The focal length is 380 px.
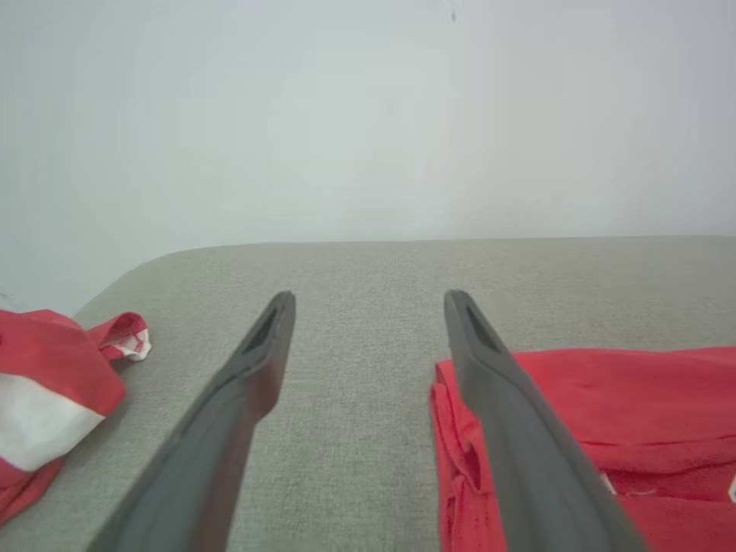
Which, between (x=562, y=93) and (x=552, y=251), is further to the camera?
(x=562, y=93)

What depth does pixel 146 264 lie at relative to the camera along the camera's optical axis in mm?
462

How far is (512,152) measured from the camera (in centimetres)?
55.9

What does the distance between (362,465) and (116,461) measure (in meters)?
0.145

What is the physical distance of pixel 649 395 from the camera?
212mm

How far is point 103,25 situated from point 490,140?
1.854 feet

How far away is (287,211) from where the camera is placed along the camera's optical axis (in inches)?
24.12

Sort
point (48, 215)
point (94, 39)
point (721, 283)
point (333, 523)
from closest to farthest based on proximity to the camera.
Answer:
1. point (333, 523)
2. point (721, 283)
3. point (94, 39)
4. point (48, 215)

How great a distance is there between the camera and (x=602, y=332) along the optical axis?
274 millimetres

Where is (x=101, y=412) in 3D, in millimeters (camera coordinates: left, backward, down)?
(158, -209, 80)

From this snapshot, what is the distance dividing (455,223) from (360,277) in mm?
304

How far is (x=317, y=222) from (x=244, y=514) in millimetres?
488

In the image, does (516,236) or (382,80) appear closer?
(382,80)

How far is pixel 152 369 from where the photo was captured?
27.1 centimetres

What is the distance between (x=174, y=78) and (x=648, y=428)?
0.655m

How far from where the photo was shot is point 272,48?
508mm

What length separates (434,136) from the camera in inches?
21.76

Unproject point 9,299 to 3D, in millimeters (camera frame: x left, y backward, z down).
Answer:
(720, -706, 46)

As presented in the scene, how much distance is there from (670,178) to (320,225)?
0.556 meters

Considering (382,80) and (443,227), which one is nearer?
(382,80)

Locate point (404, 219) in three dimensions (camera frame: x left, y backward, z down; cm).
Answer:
(-5.9, -61.3, -9.2)

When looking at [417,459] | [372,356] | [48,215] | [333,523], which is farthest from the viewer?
[48,215]

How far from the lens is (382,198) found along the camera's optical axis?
59.9cm
